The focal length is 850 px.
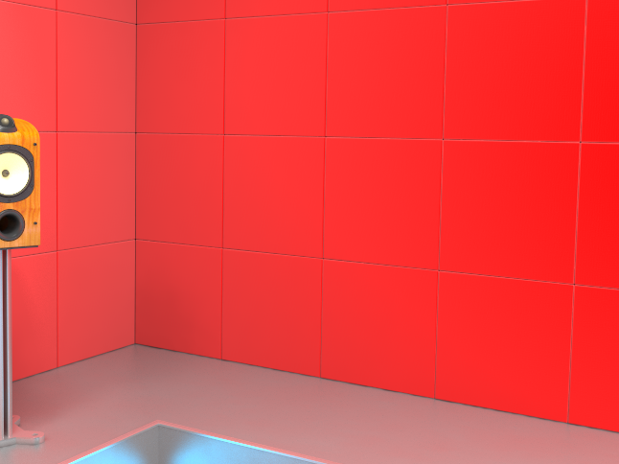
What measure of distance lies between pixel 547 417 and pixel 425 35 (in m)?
1.47

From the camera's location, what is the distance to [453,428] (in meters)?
3.01

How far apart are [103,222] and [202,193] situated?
47 cm

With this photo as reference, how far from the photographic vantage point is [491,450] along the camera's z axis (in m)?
2.81

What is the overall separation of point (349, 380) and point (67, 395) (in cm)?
111

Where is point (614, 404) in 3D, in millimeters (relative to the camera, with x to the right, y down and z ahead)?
(1055, 594, 3001)

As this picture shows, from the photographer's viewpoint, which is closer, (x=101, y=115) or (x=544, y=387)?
(x=544, y=387)

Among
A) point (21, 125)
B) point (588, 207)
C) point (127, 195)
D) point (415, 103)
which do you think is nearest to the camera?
point (21, 125)

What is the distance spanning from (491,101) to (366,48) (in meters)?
0.55

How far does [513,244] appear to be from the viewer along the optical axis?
10.2 feet

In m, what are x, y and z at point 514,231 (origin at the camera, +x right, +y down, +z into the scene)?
(0.74, 0.00, 3.11)

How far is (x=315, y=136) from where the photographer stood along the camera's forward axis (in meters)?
3.47

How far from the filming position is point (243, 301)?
371 cm

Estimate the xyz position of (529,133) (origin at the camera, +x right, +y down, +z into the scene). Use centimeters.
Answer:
(79, -35, 305)

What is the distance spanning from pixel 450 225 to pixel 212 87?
1.23 metres

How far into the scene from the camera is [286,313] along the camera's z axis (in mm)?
3615

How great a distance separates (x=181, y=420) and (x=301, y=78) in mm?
1439

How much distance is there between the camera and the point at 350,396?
10.9 ft

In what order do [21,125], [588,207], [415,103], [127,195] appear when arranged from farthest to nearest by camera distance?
[127,195]
[415,103]
[588,207]
[21,125]

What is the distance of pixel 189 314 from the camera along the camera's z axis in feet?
12.7

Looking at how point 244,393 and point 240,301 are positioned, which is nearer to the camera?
point 244,393

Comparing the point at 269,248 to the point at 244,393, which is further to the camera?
the point at 269,248

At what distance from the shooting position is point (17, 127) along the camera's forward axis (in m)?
2.63
